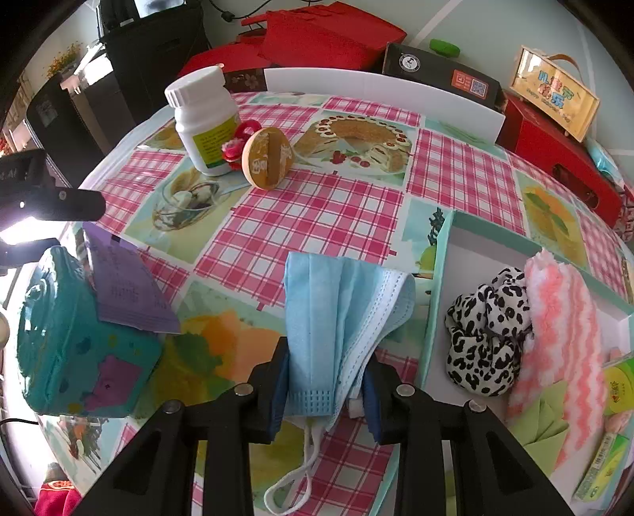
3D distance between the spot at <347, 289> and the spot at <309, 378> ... 47 millimetres
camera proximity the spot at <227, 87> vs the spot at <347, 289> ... the spot at <347, 289>
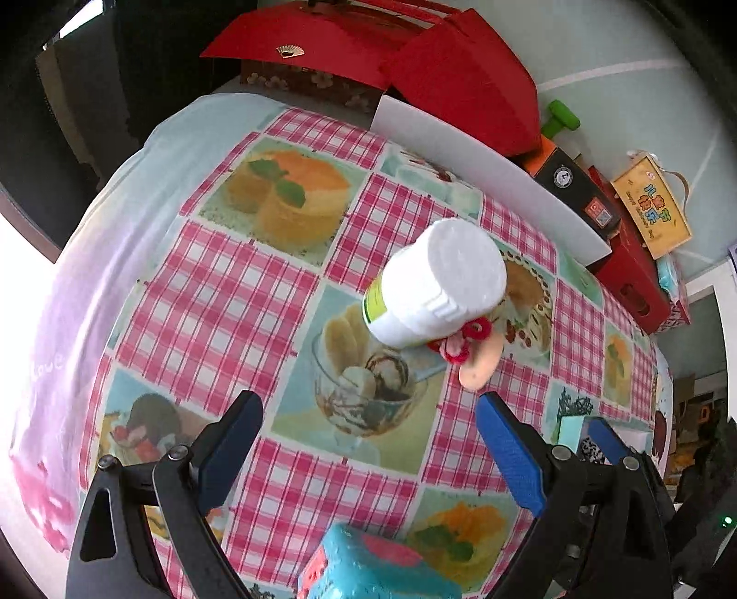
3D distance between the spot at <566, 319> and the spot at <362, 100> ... 452 millimetres
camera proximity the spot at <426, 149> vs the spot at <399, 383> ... the spot at <399, 383>
